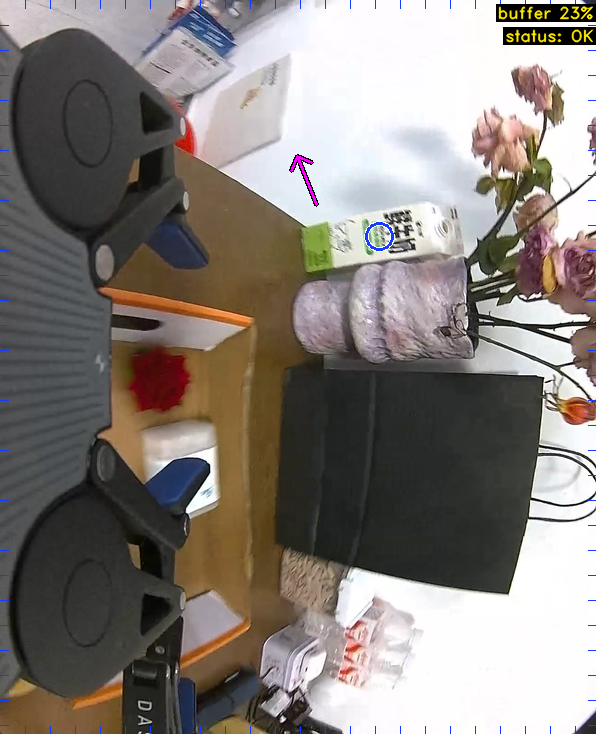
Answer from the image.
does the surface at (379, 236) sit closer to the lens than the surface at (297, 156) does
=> Yes.
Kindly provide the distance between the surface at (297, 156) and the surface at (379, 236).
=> 0.399 m.
